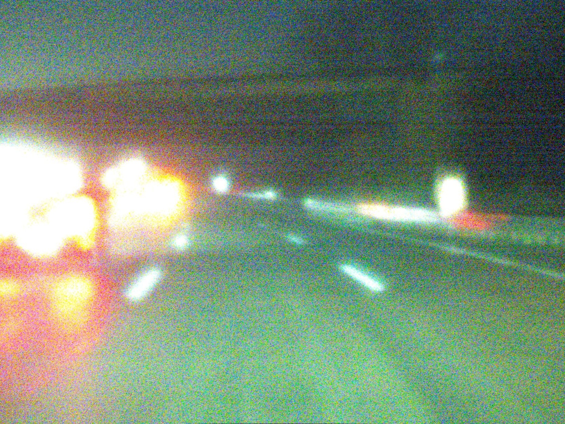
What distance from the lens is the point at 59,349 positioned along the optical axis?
38.6ft

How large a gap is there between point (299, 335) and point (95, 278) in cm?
877

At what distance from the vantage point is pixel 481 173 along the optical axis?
42.0m

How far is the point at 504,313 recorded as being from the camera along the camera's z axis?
15689 mm

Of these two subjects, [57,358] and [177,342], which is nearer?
[57,358]

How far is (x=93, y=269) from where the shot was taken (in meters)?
21.2

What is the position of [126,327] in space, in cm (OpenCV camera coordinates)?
(-181, 133, 1408)

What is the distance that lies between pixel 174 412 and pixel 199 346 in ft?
11.6

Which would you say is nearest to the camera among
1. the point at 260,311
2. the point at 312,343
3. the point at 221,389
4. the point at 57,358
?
the point at 221,389

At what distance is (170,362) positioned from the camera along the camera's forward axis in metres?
11.1

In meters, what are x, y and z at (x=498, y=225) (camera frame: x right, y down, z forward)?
(7.45, 0.46, 41.89)

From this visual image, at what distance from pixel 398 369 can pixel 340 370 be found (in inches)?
21.0

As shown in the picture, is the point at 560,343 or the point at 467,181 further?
the point at 467,181

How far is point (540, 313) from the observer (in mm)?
15277

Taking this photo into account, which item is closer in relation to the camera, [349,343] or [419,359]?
[419,359]

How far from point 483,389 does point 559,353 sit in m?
2.30

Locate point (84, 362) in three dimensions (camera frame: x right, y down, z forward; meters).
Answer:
(-1.80, 1.36, 11.00)

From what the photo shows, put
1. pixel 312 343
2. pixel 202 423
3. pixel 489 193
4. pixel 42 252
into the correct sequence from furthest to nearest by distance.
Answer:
pixel 489 193 > pixel 42 252 > pixel 312 343 > pixel 202 423

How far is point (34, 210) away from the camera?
20943 mm

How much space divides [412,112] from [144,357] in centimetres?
5010

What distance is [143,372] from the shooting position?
10.4 metres

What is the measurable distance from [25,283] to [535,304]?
8.88 m

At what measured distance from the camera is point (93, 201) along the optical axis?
2100 cm
